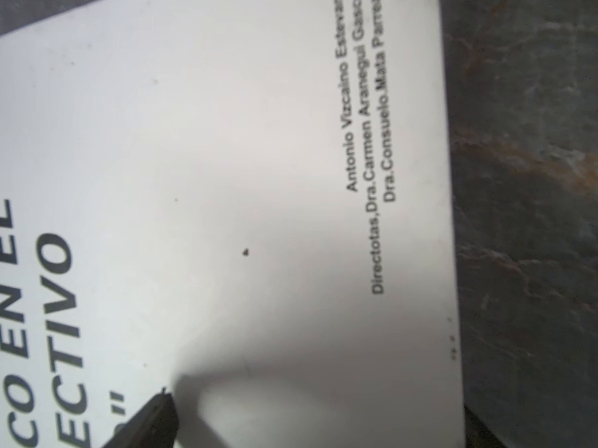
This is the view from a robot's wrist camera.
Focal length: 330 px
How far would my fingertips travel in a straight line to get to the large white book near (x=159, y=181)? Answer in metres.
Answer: The large white book near (x=159, y=181) is 0.071 m away.
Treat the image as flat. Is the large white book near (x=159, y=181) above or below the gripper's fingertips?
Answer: The large white book near (x=159, y=181) appears above the gripper's fingertips in the image.
